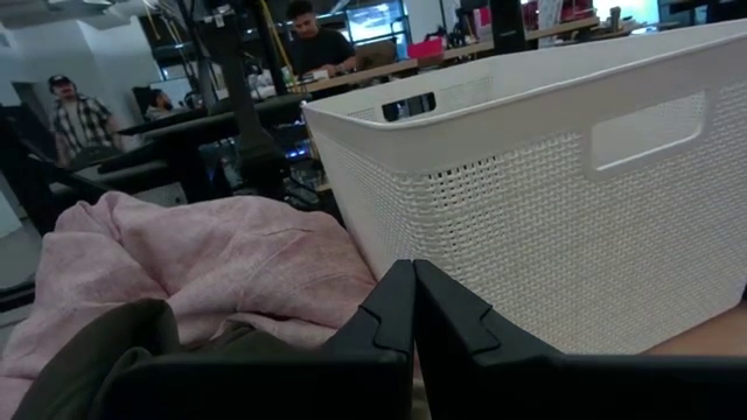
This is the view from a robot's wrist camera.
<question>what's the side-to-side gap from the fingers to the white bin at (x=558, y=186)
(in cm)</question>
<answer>8.4 to the right</answer>
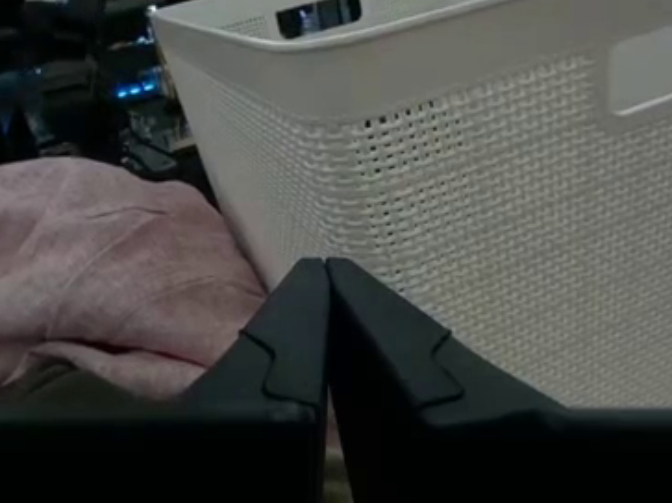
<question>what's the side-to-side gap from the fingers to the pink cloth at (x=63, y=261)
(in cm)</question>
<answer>13.1 to the left</answer>
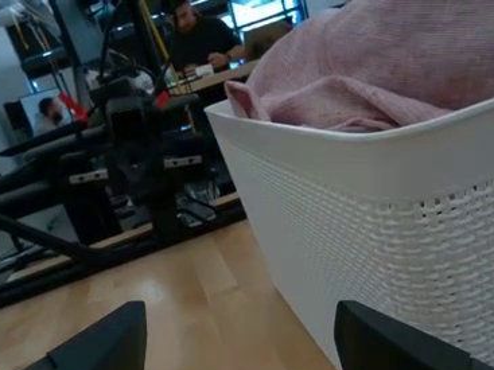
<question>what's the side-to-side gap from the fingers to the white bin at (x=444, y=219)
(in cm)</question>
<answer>8.6 to the right</answer>
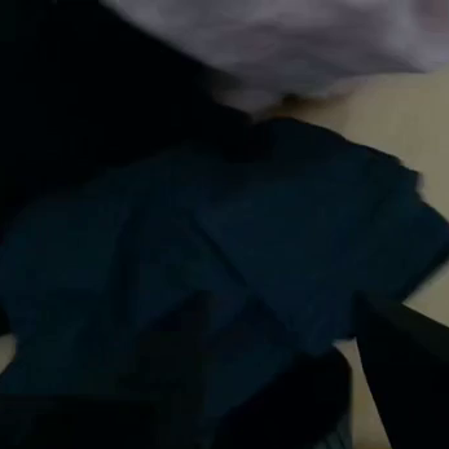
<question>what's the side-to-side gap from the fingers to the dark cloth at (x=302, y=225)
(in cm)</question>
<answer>1.7 to the right</answer>
